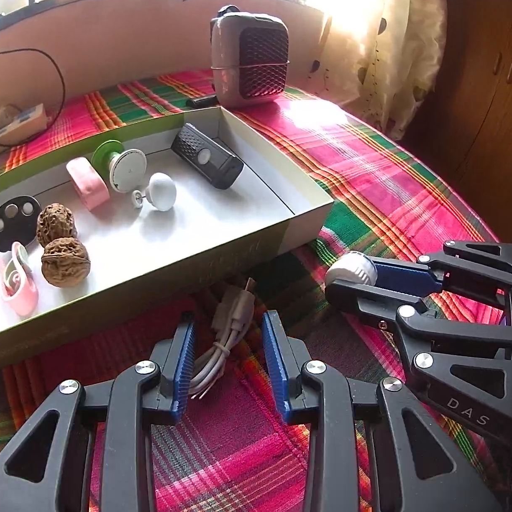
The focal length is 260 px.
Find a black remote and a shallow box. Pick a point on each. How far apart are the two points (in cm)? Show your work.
Black remote: at (220, 167), depth ≈ 17.5 cm
Shallow box: at (146, 254), depth ≈ 15.1 cm
Difference across the image ≈ 7.5 cm
Depth difference = 17.5 − 15.1 = 2.4 cm
Total distance = √(difference across the image² + depth difference²) = √(7.5² + 2.4²) = 7.9 cm
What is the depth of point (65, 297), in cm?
12.7
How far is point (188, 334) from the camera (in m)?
0.10
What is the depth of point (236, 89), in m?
0.27
